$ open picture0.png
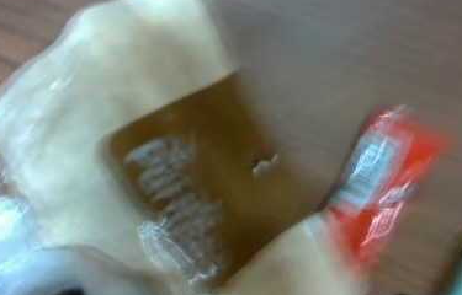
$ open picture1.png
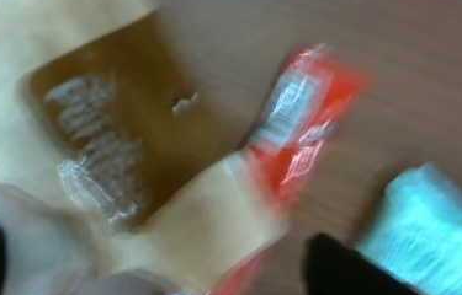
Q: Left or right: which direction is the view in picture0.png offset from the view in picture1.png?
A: Left.
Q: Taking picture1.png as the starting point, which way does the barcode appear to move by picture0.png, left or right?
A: Right.
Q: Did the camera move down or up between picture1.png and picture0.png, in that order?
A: Up.
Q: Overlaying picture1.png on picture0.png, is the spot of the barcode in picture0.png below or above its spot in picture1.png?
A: Below.
